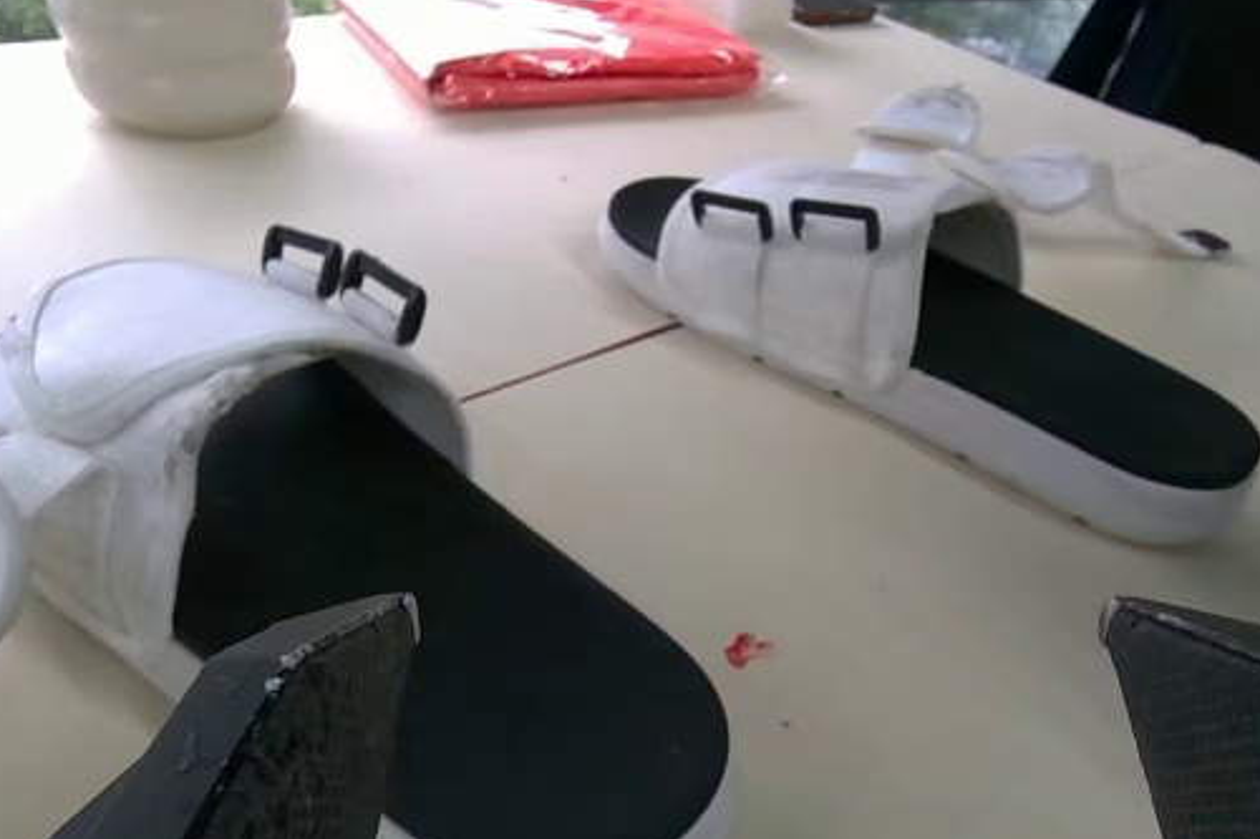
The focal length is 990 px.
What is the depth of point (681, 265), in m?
0.35
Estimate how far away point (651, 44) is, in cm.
56.1
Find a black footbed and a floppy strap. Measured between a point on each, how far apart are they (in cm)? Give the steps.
Black footbed: at (563, 739), depth ≈ 19.9 cm
Floppy strap: at (795, 260), depth ≈ 32.9 cm
Difference across the image ≈ 14.9 cm
Depth difference = 32.9 - 19.9 = 13.0 cm
Distance = √(difference across the image² + depth difference²) = √(14.9² + 13.0²) = 19.8 cm
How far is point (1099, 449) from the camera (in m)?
0.30
